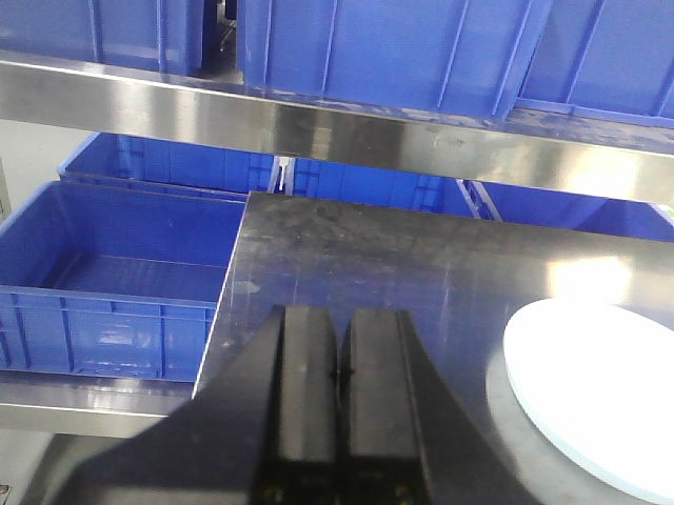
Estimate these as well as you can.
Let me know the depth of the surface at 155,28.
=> around 21.5 in
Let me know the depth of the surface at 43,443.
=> around 42.7 in
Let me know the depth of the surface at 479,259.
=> around 20.7 in
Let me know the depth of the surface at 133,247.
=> around 42.8 in
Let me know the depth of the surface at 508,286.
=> around 19.4 in
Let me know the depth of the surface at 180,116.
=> around 21.0 in
